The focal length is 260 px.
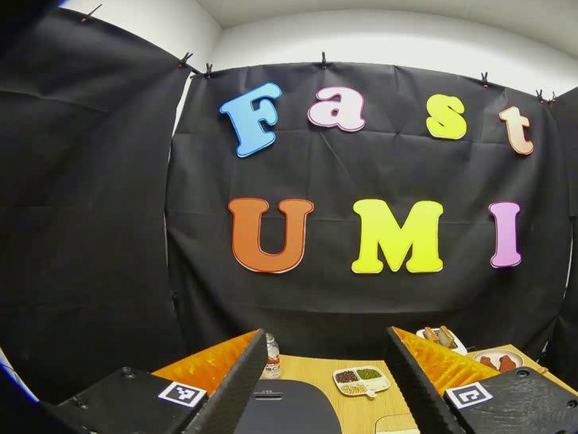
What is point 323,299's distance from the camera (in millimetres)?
808

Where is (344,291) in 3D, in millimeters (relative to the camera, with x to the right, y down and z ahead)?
(180, 283, 802)

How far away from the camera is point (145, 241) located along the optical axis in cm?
81.9

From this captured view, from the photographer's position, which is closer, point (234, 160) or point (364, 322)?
point (364, 322)

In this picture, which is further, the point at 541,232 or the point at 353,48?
the point at 353,48

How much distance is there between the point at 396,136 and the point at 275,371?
0.950m

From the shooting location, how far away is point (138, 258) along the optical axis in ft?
2.581

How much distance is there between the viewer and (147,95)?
76.6cm

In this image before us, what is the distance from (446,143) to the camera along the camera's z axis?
0.771 m

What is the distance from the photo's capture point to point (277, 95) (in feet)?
3.024

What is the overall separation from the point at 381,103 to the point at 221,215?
2.540 ft

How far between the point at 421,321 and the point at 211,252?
0.807 m

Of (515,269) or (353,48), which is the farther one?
(353,48)

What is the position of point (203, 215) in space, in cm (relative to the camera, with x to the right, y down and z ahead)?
(-32.7, -0.8, 92.3)

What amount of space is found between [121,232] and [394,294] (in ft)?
3.170

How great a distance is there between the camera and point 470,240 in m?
0.734

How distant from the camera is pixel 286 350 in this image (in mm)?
791

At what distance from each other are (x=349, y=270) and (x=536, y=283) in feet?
2.430

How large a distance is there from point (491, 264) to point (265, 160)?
94.8 cm

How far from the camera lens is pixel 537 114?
2.089ft

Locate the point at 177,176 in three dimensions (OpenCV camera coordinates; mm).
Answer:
(-452, -181, 939)
